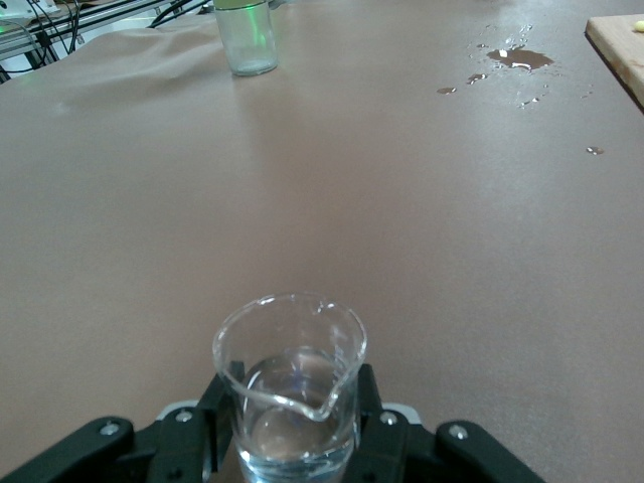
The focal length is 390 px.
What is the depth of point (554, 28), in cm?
55.4
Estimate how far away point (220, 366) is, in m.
0.15
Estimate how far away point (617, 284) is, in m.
0.20
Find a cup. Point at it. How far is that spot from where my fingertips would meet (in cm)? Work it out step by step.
Where the fingertips would meet: at (298, 384), depth ≈ 16.4 cm
Cup: at (298, 344), depth ≈ 17.4 cm
Forward = object depth - fingertip depth = 17.4 - 16.4 = 1.0 cm
Right of the fingertips ≈ -0.1 cm
Down from the fingertips ≈ -1.4 cm
Distance = sqrt(forward^2 + right^2 + down^2) = sqrt(1.0^2 + (-0.1)^2 + (-1.4)^2) = 1.7 cm
